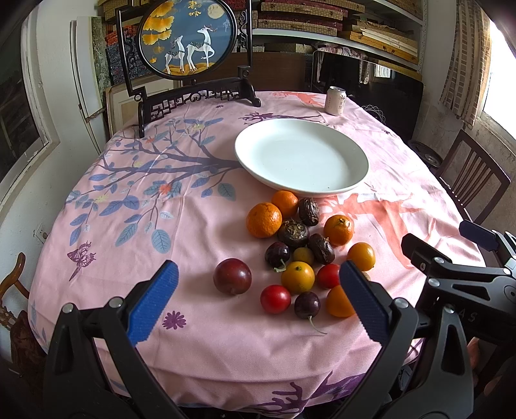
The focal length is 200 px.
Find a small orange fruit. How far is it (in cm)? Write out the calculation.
Position in the image: (264, 217)
Edges: (250, 233), (277, 207)
Apparent size = √((277 − 250)² + (233 − 207)²) = 37 px
Physical size ≈ 4.6 cm
Distance = focal length × physical size ÷ apparent size = 200 × 4.6 ÷ 37 = 24.9 cm
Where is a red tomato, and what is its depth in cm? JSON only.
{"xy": [274, 298], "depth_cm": 17.4}
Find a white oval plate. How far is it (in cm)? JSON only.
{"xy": [298, 156], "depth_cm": 37.4}
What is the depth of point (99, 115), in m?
1.016
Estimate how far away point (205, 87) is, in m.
0.532
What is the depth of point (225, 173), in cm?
34.0
